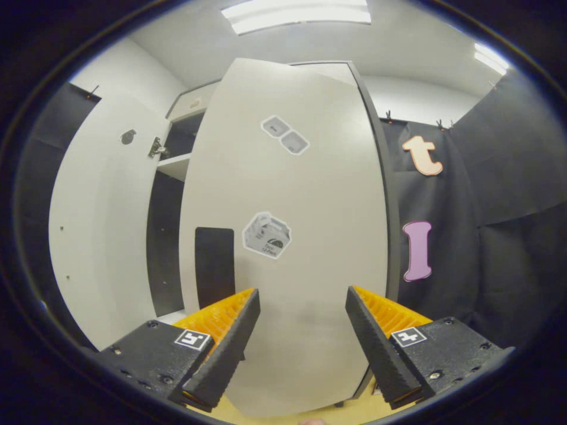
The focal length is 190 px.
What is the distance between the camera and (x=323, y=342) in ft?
0.64

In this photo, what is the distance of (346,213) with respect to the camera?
0.753 feet

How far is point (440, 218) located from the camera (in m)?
0.63

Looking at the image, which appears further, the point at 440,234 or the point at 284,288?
the point at 440,234

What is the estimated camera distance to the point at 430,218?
2.115 ft

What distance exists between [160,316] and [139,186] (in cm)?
36.4

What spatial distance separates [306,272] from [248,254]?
0.247ft

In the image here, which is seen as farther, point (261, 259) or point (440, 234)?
point (440, 234)

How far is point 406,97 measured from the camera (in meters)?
0.84

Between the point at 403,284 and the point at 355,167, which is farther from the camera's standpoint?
the point at 403,284

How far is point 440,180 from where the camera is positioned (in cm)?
65.9

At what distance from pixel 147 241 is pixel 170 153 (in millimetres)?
268

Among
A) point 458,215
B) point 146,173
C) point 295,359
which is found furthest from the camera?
point 458,215

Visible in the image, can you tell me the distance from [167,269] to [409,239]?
86.8 cm

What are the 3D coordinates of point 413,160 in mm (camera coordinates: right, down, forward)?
(618, -294, 719)

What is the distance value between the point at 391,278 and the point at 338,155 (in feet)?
0.68

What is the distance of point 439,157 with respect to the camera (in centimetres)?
68.1

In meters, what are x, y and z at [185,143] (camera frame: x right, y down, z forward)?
(-0.300, -0.239, 0.482)

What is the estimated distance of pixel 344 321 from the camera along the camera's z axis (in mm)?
202

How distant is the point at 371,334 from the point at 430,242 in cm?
80.5

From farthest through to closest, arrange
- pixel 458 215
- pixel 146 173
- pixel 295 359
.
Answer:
1. pixel 458 215
2. pixel 146 173
3. pixel 295 359

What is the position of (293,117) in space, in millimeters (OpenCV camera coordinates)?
(14, -166, 257)

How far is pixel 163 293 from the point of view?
0.37 m
